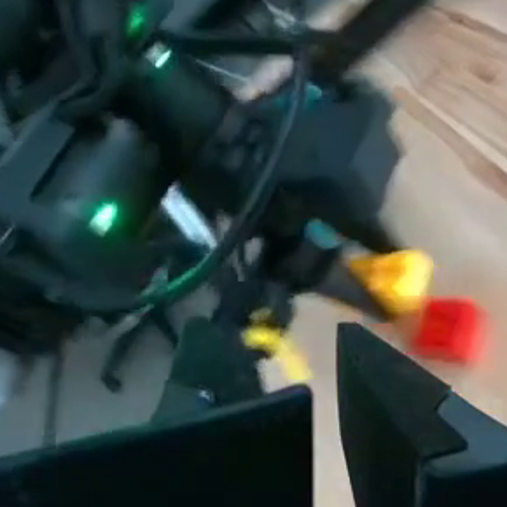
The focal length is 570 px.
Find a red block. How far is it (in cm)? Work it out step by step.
Pixel: (451, 319)
Edge pixels: (418, 325), (483, 333)
Span in pixels = √((483 - 418)² + (333 - 325)²) = 65 px
Real span ≈ 3.7 cm
Depth = focal length · real span / span in pixels = 570 · 3.7 / 65 = 32.4 cm
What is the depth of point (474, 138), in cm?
42.5
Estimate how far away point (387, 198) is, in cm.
45.1
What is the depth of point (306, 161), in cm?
25.8
